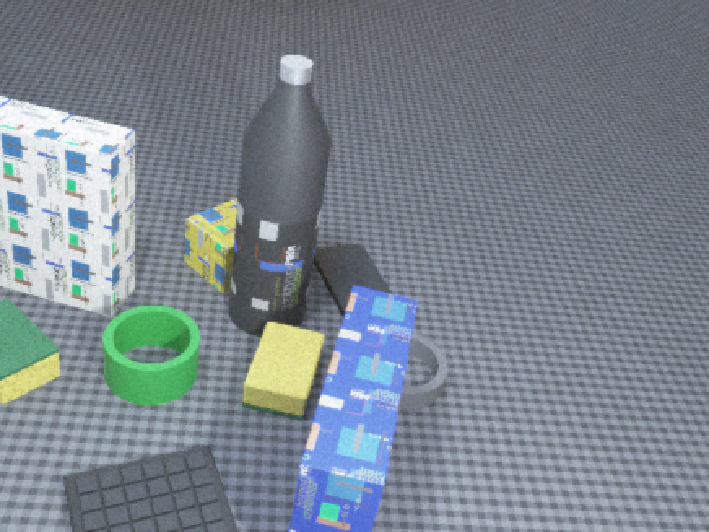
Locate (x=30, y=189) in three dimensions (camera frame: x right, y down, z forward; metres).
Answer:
(-0.327, -0.077, 0.840)

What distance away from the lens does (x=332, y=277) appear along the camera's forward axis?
1.020m

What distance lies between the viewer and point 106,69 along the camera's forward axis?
1.375 meters

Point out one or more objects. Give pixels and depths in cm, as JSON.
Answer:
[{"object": "sponge", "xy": [283, 371], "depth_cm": 84.8}, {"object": "bottle", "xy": [278, 204], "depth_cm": 82.3}, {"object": "box", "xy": [49, 202], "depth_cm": 84.4}]

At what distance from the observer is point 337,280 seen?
101.6 centimetres

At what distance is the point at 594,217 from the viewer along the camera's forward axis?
1.237 m

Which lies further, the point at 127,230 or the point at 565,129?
the point at 565,129

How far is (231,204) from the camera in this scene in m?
1.008

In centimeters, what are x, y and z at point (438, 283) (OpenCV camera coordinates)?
(10.5, 2.2, 105.5)

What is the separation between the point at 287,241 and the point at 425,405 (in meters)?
0.224

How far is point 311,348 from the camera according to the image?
2.885 feet

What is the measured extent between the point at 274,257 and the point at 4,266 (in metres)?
0.303

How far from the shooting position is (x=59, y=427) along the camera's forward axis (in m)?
0.794

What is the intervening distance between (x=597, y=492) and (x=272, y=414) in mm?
327

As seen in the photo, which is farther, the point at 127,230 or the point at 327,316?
the point at 327,316

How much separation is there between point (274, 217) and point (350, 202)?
0.348 metres

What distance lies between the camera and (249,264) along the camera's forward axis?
2.877 ft
